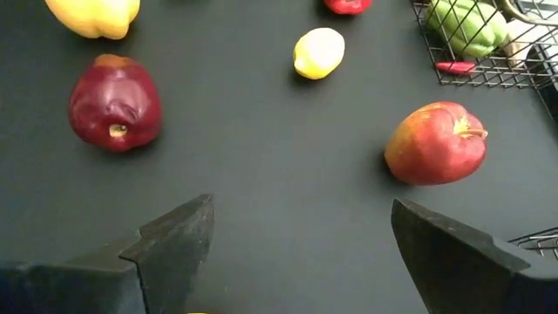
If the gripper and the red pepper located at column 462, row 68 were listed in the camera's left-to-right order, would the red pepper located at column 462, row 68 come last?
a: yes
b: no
a
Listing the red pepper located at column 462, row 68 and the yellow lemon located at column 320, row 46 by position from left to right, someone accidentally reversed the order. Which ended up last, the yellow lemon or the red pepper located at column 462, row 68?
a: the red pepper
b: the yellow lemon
b
